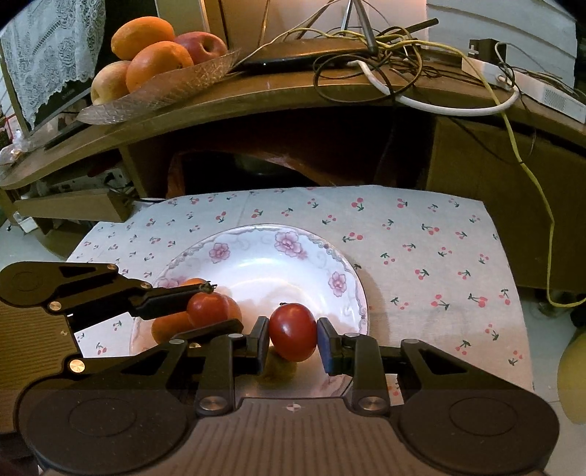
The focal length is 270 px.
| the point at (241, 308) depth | 21.4 centimeters |
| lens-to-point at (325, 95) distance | 21.6 centimeters |
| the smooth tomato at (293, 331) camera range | 13.3 centimeters |
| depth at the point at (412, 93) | 19.9 centimeters |
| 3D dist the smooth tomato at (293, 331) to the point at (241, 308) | 9.2 centimeters |
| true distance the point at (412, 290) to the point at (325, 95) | 18.8 centimeters |
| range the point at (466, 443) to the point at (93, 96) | 44.3 centimeters |
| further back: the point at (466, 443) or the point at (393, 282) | The point at (393, 282) |
